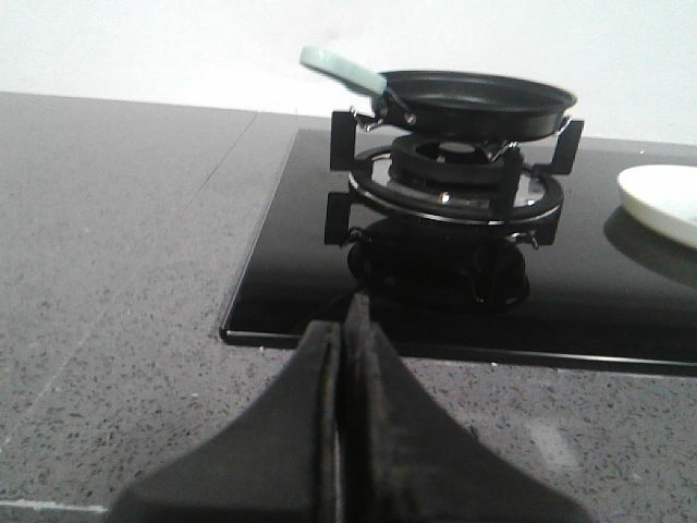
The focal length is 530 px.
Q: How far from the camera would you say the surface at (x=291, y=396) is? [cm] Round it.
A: 9 centimeters
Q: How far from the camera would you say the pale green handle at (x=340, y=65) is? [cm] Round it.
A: 32 centimeters
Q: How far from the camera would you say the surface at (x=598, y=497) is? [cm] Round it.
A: 18 centimeters
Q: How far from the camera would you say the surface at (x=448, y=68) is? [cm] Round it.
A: 68 centimeters
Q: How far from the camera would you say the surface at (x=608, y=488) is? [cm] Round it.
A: 19 centimeters
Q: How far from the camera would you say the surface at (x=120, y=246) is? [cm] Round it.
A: 32 centimeters
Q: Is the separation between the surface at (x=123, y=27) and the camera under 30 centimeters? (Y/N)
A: N
